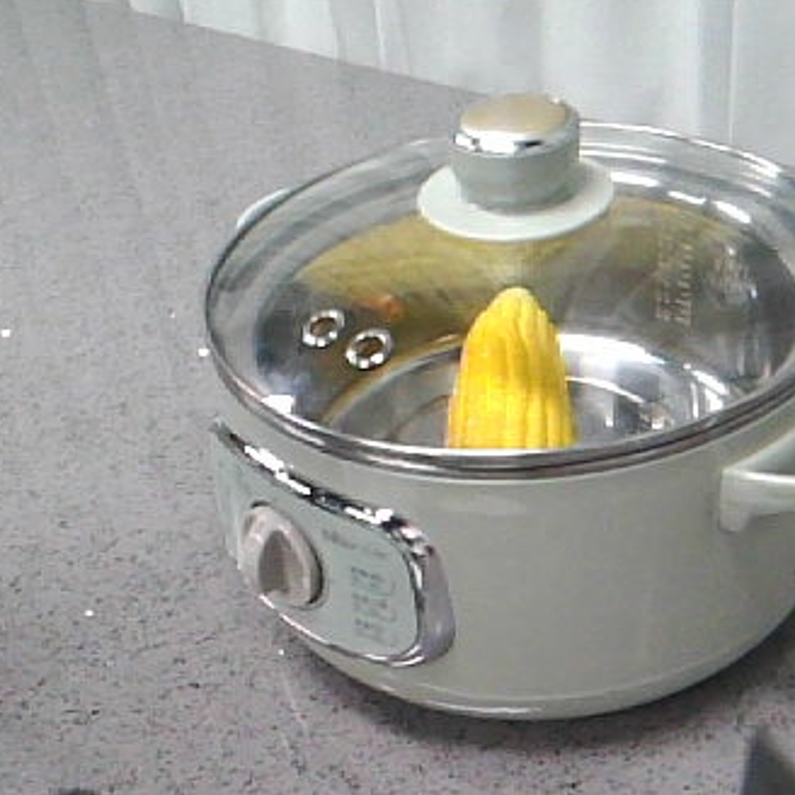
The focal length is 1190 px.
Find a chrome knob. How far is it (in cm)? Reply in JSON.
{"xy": [515, 136], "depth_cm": 40.3}
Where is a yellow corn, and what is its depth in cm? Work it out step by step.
Location: (510, 379)
Endpoints: (459, 368), (565, 368)
Size in pixels = 565 - 459 = 106 px
Actual size ≈ 4.3 cm
Depth = focal length · actual size / size in pixels = 1190 · 4.3 / 106 = 48.3 cm
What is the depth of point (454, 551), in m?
0.381
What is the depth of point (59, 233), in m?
0.817
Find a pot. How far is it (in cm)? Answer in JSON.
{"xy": [529, 570], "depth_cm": 38.2}
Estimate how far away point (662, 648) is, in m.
0.413
